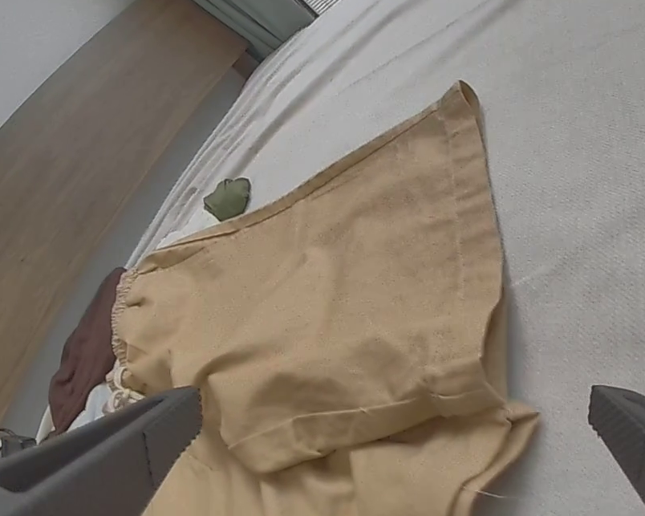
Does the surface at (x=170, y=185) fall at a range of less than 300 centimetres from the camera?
Yes.
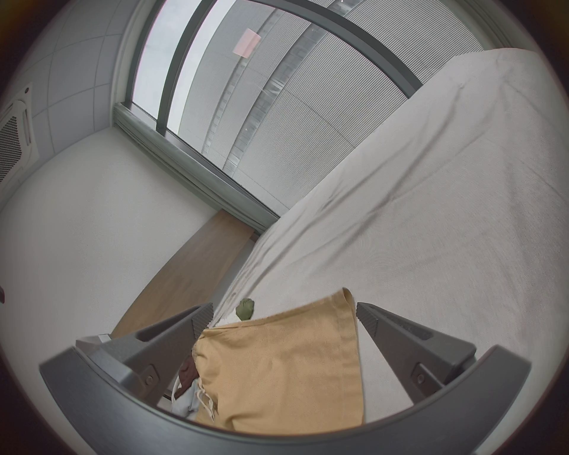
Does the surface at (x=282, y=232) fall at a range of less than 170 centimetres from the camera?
Yes.
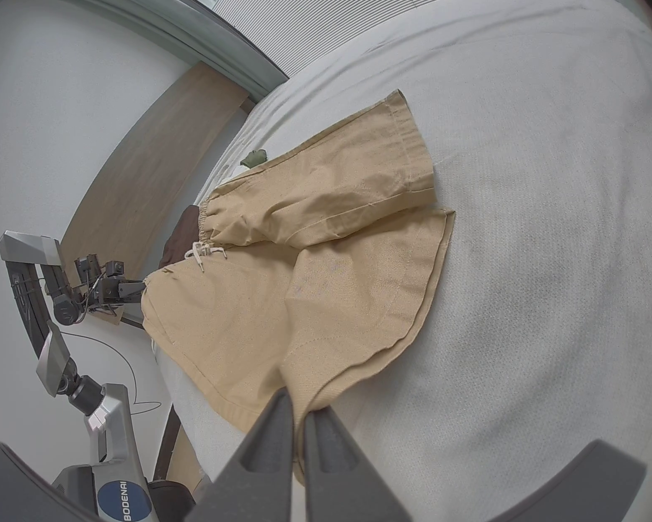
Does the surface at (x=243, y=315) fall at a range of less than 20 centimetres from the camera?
No.
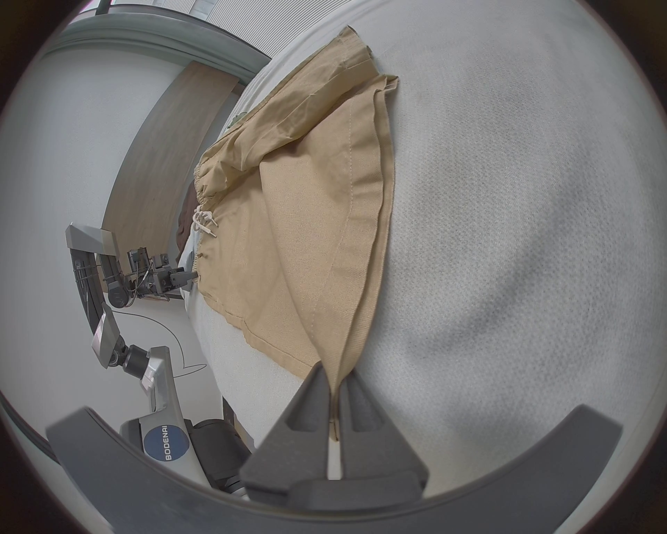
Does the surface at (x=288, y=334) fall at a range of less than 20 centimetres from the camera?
Yes.
